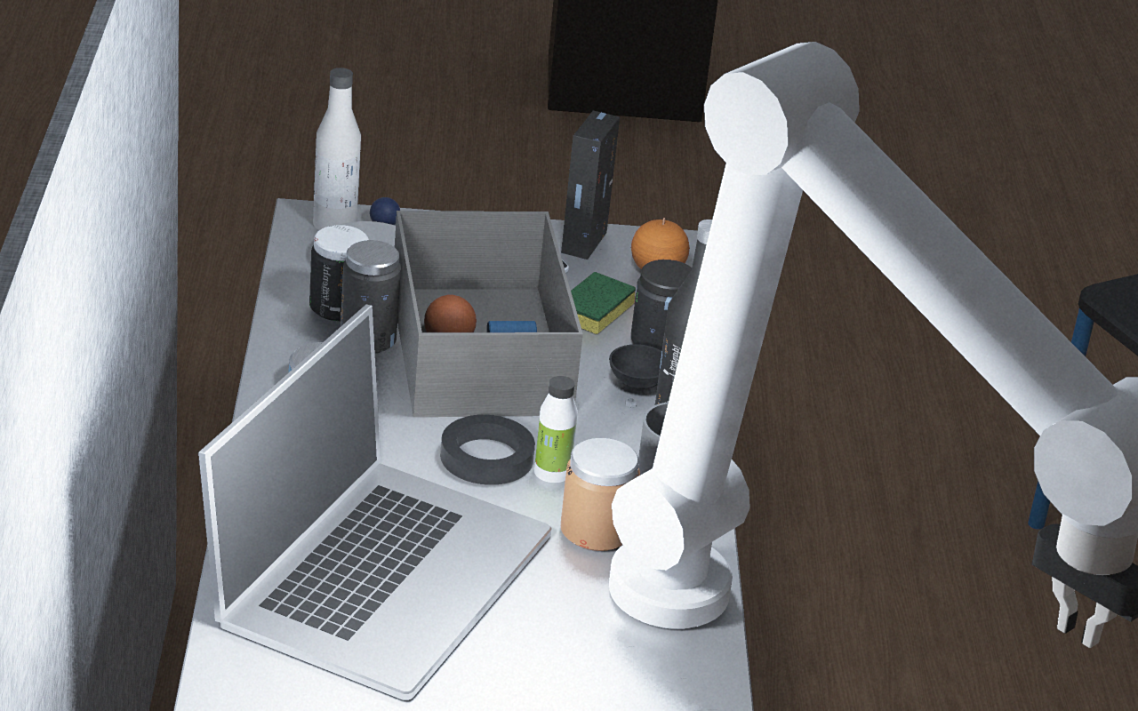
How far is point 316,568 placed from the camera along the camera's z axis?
2.69m

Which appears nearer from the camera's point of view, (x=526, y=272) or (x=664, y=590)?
(x=664, y=590)

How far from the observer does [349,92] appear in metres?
3.25

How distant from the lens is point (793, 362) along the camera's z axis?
4.50 metres

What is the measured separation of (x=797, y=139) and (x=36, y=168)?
73.2 centimetres

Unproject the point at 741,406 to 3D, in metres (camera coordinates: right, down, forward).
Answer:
(0.181, 0.054, 2.557)

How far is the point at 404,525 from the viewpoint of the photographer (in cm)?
277.6

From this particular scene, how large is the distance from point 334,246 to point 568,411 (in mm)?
442

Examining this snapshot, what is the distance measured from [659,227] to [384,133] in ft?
6.29

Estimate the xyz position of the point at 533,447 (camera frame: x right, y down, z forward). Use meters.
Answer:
(-0.042, 0.110, 2.911)

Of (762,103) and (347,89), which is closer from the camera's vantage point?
(762,103)

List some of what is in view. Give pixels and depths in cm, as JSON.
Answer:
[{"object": "bottle", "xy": [337, 156], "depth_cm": 327.5}, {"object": "bowl", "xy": [636, 364], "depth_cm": 311.7}]

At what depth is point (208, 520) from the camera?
2543 millimetres

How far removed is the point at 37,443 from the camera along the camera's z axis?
237.7cm

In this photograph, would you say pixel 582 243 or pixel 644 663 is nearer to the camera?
pixel 644 663

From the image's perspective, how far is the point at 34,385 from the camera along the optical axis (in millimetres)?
2331

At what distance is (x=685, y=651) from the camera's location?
104.45 inches

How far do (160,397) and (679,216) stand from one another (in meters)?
1.76
